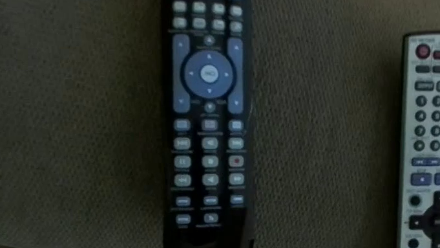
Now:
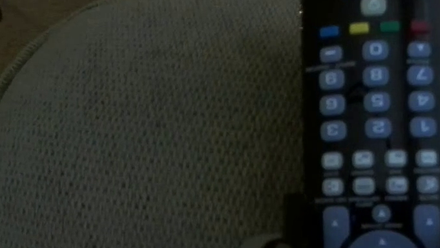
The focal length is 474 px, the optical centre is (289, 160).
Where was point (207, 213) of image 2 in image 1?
[100, 25]
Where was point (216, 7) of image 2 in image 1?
out of view
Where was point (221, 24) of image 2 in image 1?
out of view
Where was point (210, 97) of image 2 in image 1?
out of view
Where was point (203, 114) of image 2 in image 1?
out of view
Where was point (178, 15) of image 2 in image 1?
out of view
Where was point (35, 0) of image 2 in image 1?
out of view
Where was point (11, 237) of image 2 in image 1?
out of view
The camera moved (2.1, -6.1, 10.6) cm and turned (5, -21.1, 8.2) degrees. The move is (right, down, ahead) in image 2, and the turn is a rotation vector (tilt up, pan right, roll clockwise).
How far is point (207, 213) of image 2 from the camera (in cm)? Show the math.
In image 1: (100, 25)
Lens distortion: small
Corrected for the turn = (100, 25) rotated by (-5, 21.1, -8.2) degrees = (272, 91)
Disparity in y = 91 - 213 = -122 px
Pixels from centre = 91 - 160 = -69 px
Depth = (focal length · move down - pixels from centre · move ahead) / disparity = (474 · (-6.1) - (-69) · 10.6) / (-122) = (-2891.4 - (-731.4)) / (-122) = -2160 / (-122) = 17.7 cm
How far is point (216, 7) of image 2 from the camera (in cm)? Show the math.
In image 1: out of view, so can't triangulate
Depth ≈ 22.1 cm
